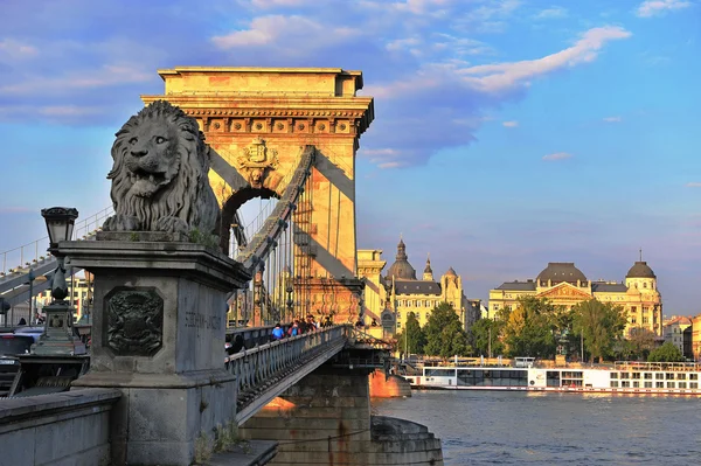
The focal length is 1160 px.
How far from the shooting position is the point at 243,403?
12836 millimetres

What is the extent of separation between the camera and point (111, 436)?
8188 millimetres

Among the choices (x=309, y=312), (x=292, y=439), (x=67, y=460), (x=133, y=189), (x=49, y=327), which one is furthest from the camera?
(x=309, y=312)

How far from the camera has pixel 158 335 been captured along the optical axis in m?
8.53

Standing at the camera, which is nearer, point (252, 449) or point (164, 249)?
point (164, 249)

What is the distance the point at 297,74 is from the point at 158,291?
34.2m

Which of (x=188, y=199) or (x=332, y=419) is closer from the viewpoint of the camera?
(x=188, y=199)

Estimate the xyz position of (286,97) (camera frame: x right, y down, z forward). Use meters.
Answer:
(-2.27, -4.83, 41.41)

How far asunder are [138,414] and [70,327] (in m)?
7.95

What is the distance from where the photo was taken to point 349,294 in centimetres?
4191

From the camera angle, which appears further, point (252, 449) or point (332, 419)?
point (332, 419)

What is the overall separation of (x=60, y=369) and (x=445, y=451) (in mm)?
37824

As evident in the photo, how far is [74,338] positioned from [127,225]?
7.06 m

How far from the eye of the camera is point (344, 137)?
4172cm

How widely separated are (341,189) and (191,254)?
3367 centimetres

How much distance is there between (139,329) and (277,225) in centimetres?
2383

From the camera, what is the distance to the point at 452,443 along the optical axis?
52969mm

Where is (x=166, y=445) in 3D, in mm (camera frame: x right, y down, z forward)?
(-1316, 1520, 8312)

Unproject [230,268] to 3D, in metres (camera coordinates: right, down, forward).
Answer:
(-0.99, 0.29, 9.63)

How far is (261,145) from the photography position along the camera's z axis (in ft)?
136

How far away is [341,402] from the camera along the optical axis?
36406 millimetres

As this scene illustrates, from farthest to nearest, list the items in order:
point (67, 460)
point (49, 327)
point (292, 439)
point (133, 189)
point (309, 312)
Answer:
point (309, 312)
point (292, 439)
point (49, 327)
point (133, 189)
point (67, 460)

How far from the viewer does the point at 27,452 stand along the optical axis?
260 inches
